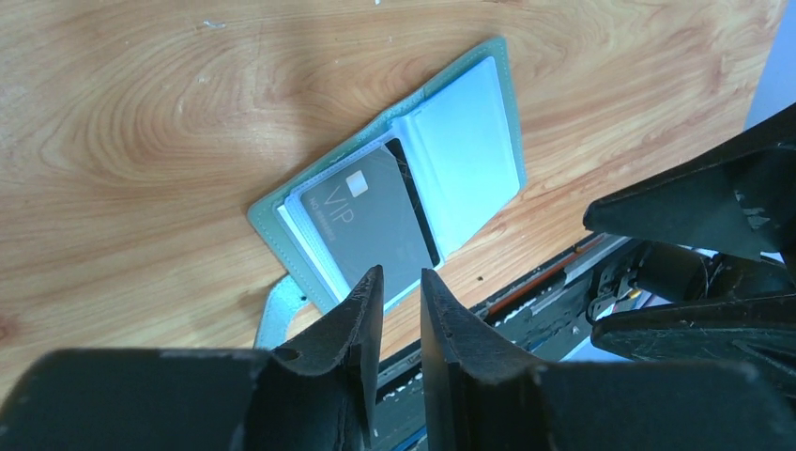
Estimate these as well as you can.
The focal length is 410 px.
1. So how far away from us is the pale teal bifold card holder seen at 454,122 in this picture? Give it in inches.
It's roughly 8.3 inches from the lens.
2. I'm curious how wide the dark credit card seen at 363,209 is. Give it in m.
I'd say 0.054 meters.
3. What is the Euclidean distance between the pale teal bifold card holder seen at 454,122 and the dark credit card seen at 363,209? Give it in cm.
Estimated: 6.6 centimeters.
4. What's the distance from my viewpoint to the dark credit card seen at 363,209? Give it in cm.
About 19.8 centimeters.
